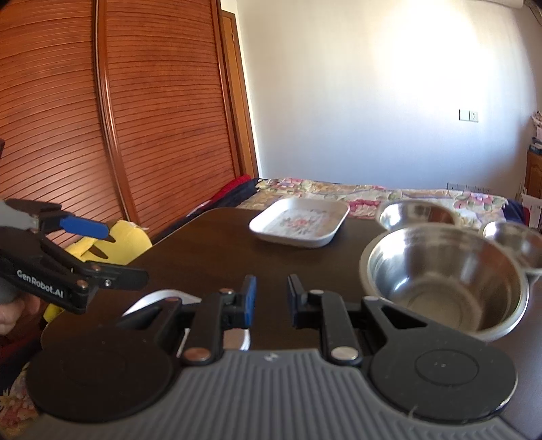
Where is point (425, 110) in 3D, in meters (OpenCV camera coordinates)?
(1.103, -0.821, 1.431)

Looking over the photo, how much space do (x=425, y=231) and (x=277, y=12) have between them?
2238mm

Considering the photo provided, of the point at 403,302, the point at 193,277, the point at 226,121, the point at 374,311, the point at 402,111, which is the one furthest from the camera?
the point at 402,111

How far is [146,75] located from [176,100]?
18.6 cm

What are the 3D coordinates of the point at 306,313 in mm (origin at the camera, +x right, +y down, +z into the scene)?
(11, 33, 85)

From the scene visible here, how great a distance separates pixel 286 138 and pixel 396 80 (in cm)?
106.0

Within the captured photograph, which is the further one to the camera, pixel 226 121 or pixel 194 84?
pixel 226 121

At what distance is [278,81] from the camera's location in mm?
1850

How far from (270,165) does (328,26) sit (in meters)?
1.36

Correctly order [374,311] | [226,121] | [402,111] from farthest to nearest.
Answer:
1. [402,111]
2. [226,121]
3. [374,311]

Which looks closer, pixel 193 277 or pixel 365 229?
pixel 193 277

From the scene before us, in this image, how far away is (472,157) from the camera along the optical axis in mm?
1370

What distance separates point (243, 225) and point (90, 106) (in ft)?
2.32

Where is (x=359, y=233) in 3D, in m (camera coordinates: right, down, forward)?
(0.123, 0.017, 0.349)

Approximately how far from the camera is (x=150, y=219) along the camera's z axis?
0.86 metres

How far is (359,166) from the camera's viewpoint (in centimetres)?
186.2

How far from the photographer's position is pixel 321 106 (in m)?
1.80

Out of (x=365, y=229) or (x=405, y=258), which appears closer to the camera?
(x=405, y=258)

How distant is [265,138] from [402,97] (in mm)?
1240

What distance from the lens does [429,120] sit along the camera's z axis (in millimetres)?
1446

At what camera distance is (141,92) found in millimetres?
729

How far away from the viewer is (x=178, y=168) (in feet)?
3.12

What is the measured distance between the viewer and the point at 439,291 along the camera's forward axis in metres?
0.22
